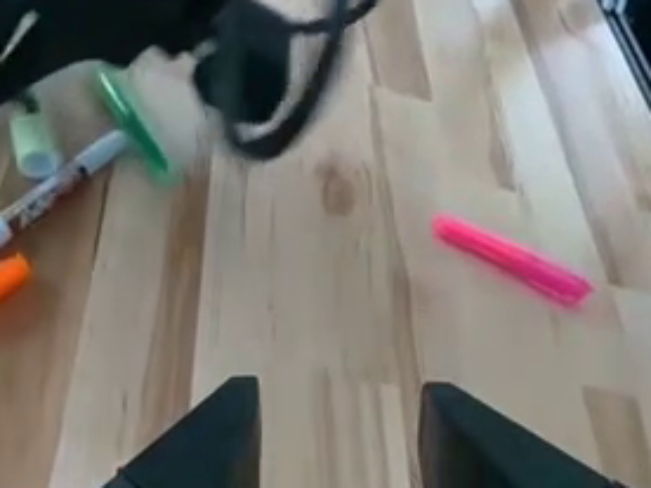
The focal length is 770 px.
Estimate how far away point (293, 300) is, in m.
0.332
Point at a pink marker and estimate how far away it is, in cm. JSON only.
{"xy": [534, 269], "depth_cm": 38.8}
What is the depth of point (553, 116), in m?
0.499
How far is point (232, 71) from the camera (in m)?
0.296
